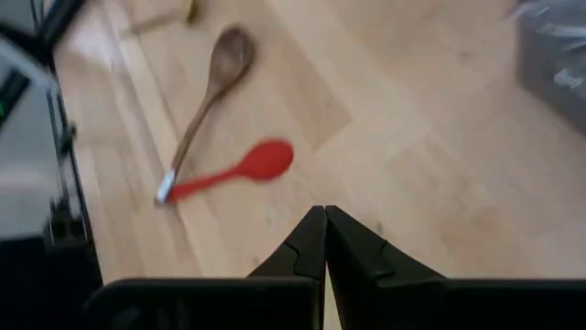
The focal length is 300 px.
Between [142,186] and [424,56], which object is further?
[142,186]

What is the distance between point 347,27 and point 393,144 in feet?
0.424

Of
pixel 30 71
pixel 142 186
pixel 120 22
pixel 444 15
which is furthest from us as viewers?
pixel 30 71

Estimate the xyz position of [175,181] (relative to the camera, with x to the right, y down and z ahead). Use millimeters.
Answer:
(-150, 18, 374)

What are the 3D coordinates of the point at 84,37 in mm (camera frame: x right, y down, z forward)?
(-401, -248, 560)

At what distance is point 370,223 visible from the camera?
25.3cm

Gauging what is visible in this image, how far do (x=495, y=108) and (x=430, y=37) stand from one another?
0.082 meters

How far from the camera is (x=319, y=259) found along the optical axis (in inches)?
2.57

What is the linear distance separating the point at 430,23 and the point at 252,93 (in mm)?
191

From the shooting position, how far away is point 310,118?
0.296 m

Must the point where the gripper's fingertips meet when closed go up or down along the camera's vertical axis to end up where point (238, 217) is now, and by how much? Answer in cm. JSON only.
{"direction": "down", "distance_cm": 3.7}

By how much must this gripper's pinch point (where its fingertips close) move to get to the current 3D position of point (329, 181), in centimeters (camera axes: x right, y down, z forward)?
(2.2, -0.5, 16.8)

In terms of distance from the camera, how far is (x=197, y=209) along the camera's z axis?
13.86 inches

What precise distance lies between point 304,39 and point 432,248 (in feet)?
0.779

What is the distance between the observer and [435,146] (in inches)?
9.33

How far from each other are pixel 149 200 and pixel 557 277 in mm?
421

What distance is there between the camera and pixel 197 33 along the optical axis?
401mm

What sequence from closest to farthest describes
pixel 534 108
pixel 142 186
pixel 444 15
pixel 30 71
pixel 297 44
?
pixel 534 108 → pixel 444 15 → pixel 297 44 → pixel 142 186 → pixel 30 71

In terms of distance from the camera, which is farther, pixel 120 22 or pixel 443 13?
pixel 120 22

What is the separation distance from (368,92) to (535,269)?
182 millimetres

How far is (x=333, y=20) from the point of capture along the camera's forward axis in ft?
0.988

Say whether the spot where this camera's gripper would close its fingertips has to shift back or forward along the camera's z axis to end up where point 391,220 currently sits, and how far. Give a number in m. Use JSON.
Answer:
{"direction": "forward", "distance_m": 0.136}

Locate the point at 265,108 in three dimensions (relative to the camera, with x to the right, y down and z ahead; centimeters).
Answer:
(-3.2, -6.4, 32.7)

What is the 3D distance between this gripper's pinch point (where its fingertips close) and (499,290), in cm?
7.6

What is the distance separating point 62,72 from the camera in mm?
587

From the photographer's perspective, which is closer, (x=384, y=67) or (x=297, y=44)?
(x=384, y=67)

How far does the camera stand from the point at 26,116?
656mm
